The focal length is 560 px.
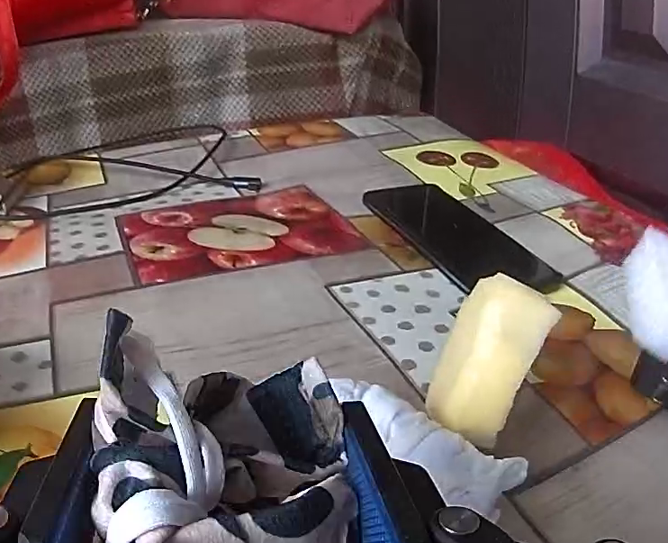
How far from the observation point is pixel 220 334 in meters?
0.277

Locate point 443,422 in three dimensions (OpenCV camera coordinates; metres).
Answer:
(0.043, 0.056, 0.201)

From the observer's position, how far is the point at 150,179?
1.563 feet

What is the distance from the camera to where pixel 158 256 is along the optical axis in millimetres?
346

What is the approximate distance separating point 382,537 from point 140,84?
2.139 feet

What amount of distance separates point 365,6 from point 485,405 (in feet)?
1.916

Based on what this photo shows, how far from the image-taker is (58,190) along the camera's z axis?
45.1 cm

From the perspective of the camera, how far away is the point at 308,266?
1.129 ft

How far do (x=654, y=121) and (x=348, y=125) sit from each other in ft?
1.362

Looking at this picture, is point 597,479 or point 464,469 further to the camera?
point 597,479

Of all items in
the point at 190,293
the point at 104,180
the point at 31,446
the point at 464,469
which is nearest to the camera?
the point at 464,469

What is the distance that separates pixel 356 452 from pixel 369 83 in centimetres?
66.6

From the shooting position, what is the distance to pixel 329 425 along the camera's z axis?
11.0 cm

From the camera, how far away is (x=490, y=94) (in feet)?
2.666

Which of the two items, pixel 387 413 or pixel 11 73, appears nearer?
pixel 387 413

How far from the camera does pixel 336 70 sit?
2.232ft

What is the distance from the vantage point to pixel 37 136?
0.594 metres

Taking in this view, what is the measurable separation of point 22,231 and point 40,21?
0.325 meters

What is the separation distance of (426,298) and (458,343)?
0.356ft

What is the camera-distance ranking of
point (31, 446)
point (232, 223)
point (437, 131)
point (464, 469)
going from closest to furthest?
point (464, 469) → point (31, 446) → point (232, 223) → point (437, 131)

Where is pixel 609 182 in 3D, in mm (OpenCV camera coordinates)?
(400, -125, 721)

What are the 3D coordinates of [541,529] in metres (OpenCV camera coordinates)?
(0.082, 0.093, 0.181)

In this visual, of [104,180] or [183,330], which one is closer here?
[183,330]
